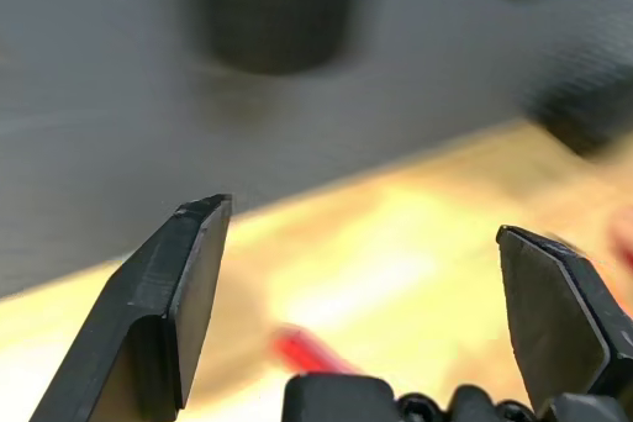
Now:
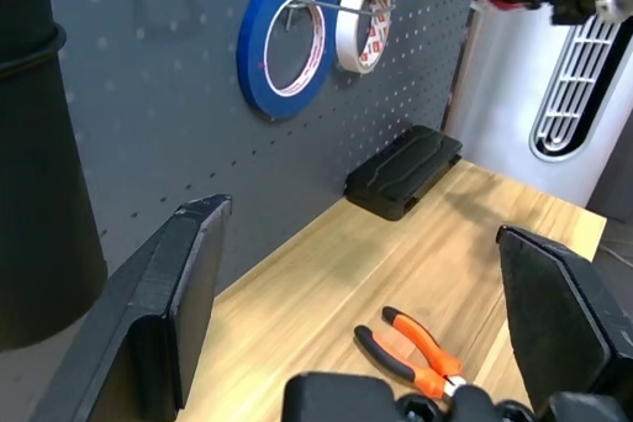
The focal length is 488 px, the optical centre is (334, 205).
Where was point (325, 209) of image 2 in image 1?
[503, 120]
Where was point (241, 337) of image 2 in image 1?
[391, 216]
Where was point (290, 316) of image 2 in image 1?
[445, 212]
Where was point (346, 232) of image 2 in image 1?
[520, 150]
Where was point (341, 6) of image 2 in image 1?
out of view
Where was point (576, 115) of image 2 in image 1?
out of view
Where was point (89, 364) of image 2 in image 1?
on the gripper
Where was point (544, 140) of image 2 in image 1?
out of view
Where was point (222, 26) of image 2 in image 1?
out of view
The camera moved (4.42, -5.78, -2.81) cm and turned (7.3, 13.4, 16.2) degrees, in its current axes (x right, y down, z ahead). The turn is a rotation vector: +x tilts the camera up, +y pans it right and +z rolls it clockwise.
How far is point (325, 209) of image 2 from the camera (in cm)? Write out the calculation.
Match in image 1: (503, 120)
Lens distortion: small
Without the rotation = (503, 120) rotated by (-7.3, -13.4, -16.2) degrees = (363, 159)
Shift in y = 159 - 209 = -50 px
Pixels from centre = 159 - 205 = -46 px
Depth = (focal length * move down - pixels from centre * move ahead) / shift = (488 * (-5.78) - (-46) * (-2.81)) / (-50) = (-2820.64 - 129.26) / (-50) = -2949.9 / (-50) = 59.0 cm
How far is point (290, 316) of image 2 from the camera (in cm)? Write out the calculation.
Match in image 1: (445, 212)
Lens distortion: small
Without the rotation = (445, 212) rotated by (-7.3, -13.4, -16.2) degrees = (337, 258)
Shift in y = 258 - 316 = -58 px
Pixels from centre = 258 - 205 = 53 px
Depth = (focal length * move down - pixels from centre * move ahead) / shift = (488 * (-5.78) - 53 * (-2.81)) / (-58) = (-2820.64 - (-148.93)) / (-58) = -2671.71 / (-58) = 46.1 cm
